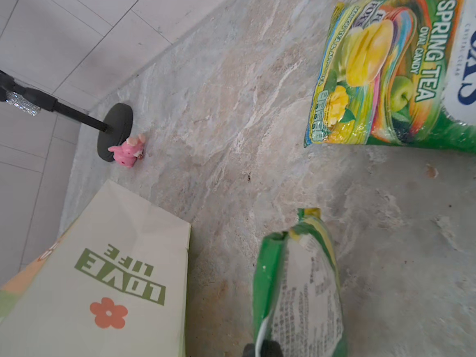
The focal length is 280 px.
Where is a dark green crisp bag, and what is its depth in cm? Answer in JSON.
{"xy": [446, 63], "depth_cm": 18.8}
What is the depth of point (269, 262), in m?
0.114
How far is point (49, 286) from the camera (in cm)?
19.1
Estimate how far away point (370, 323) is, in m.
0.205
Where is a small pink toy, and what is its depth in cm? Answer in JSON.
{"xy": [129, 152], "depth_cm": 46.6}
